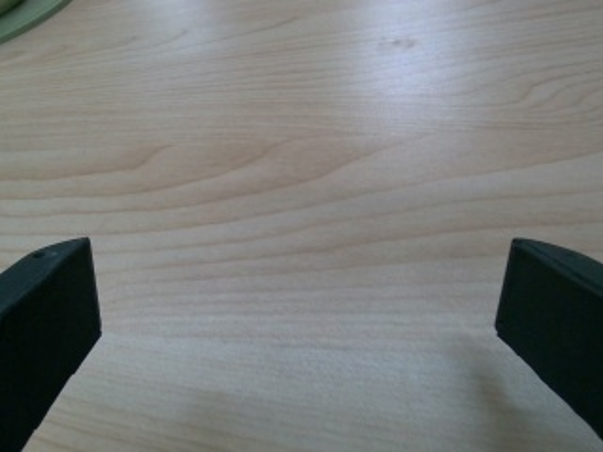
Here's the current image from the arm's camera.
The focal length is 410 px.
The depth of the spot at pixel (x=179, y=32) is 232 millimeters.
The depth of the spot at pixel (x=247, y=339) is 122 millimeters.
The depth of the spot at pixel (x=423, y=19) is 203 millimeters.
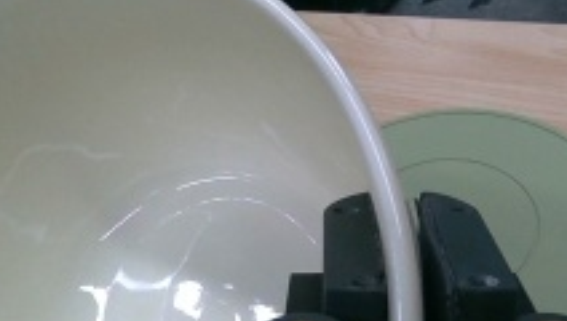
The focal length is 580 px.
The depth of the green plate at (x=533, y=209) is 242 millimeters.
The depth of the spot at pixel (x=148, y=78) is 171 millimeters.
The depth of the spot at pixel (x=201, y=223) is 182 millimeters.
